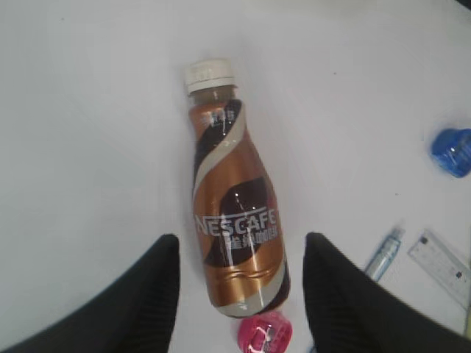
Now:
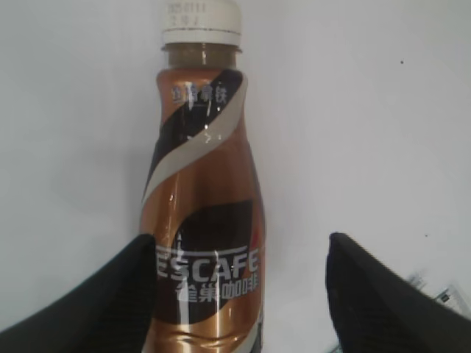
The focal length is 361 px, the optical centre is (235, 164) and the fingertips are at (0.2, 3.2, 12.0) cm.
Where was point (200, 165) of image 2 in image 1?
[226, 160]
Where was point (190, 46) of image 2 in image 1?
[206, 90]
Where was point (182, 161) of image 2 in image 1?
[214, 160]
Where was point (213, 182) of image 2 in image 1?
[236, 169]
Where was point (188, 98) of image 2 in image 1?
[211, 121]
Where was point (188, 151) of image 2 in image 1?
[216, 153]
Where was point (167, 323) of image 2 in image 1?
[223, 267]
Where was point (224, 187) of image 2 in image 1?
[243, 172]
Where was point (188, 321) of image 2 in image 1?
[237, 263]
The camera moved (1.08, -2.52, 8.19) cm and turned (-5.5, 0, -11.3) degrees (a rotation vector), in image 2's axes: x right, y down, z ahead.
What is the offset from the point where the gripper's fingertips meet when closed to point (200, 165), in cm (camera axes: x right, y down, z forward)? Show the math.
Match in image 1: (226, 160)
Lens distortion: small
Without the rotation = (226, 160) rotated by (5.5, 0, 11.3) degrees = (230, 124)
Parallax in y = 124 - 165 = -41 px
Pixels from centre = 124 - 164 = -40 px
Depth = (focal length * move down - pixels from centre * move ahead) / parallax = (361 * (-2.52) - (-40) * 8.19) / (-41) = (-909.72 - (-327.6)) / (-41) = -582.12 / (-41) = 14.2 cm
Right of the camera = (x - centre x) * depth / focal length = (200 - 235) * 14.2 / 361 = -1.4 cm
Down from the camera = (y - centre y) * depth / focal length = (165 - 164) * 14.2 / 361 = 0.0 cm
From the fingertips = (right, down, depth) - fingertips = (-1.4, 0.0, 14.2) - (0.2, 3.2, 12.0) = (-1.6, -3.2, 2.2) cm
Is that point where the fingertips would close? no
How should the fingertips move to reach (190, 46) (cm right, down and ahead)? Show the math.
Match in image 1: (206, 90)
Lens distortion: small
Without the rotation = (206, 90) rotated by (5.5, 0, 11.3) degrees = (224, 49)
Parallax in x = 224 - 190 = 34 px
Pixels from centre = 224 - 235 = -11 px
Depth = (focal length * move right - pixels from centre * move ahead) / parallax = (361 * 1.08 - (-11) * 8.19) / 34 = (389.88 - (-90.09)) / 34 = 479.97 / 34 = 14.1 cm
Right of the camera = (x - centre x) * depth / focal length = (190 - 235) * 14.1 / 361 = -1.8 cm
Down from the camera = (y - centre y) * depth / focal length = (46 - 164) * 14.1 / 361 = -4.6 cm
From the fingertips = (right, down, depth) - fingertips = (-1.8, -4.6, 14.1) - (0.2, 3.2, 12.0) = (-2.0, -7.8, 2.1) cm
Is that point where the fingertips would close? no
